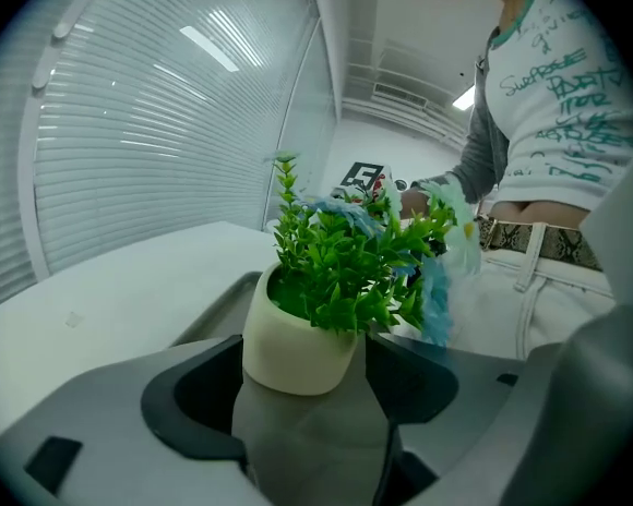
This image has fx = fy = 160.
1. What's the camera-distance offset of the spot at pixel (394, 148) beyond the spot at pixel (203, 237)? Give it in mm. Digits only.
2326
2. distance from camera to the spot at pixel (399, 151)? Give it in mm. Digits only.
2720
3. I want to know how far the spot at pixel (331, 136) is from the spot at pixel (203, 237). Give it in mm. Digits only.
2950
4. Tell me the distance between the spot at pixel (394, 148) and the spot at pixel (399, 151). Give it in mm. Digits only.
116
5. Looking at this photo, what's the depth of the spot at pixel (181, 277)? Give it in mm. Digits only.
220
6. What's the camera's distance to the spot at pixel (169, 299)? Give it in mm. Digits only.
172
7. The spot at pixel (331, 136) — depth? Give it in mm. Digits only.
2512
